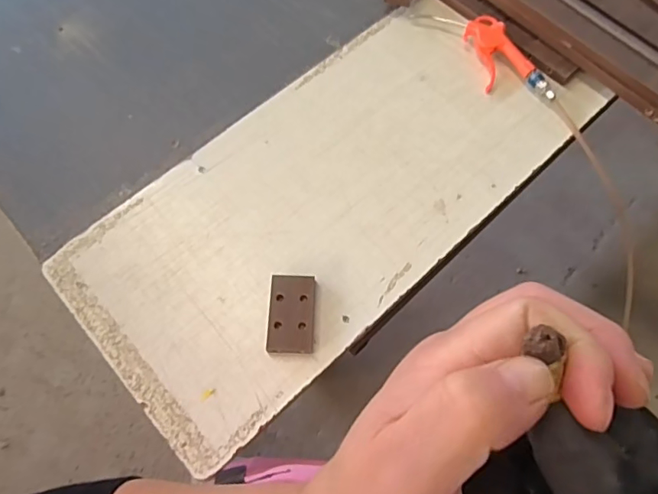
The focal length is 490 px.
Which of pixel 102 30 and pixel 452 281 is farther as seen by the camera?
pixel 452 281

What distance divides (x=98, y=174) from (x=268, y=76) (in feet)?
1.100

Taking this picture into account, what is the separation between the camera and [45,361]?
1343 millimetres

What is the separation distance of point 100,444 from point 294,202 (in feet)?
3.060

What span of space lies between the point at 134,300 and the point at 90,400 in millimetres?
792

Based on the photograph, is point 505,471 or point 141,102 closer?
point 505,471

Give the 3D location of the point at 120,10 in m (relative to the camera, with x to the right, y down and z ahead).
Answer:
(-0.390, -0.442, 0.922)

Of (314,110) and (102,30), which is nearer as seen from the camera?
(314,110)

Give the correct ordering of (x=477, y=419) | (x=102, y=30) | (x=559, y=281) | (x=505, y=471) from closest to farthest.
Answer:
1. (x=477, y=419)
2. (x=505, y=471)
3. (x=102, y=30)
4. (x=559, y=281)

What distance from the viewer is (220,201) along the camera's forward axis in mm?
748

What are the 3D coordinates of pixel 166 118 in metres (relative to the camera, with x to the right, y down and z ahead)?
(-0.274, -0.218, 0.834)

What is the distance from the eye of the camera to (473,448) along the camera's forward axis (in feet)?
0.435

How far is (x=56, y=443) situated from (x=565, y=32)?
57.42 inches

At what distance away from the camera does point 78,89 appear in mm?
823

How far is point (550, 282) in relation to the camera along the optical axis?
4.846ft

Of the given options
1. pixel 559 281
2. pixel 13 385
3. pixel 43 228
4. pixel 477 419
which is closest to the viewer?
pixel 477 419

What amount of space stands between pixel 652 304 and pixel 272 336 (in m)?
1.350

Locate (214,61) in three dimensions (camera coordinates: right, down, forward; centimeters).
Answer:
(-20.7, -33.4, 89.0)

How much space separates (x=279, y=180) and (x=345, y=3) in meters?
0.413

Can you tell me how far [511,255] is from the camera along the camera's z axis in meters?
1.461

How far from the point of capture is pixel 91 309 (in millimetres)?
676

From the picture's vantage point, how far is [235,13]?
92.4 cm

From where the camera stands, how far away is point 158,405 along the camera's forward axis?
623 mm
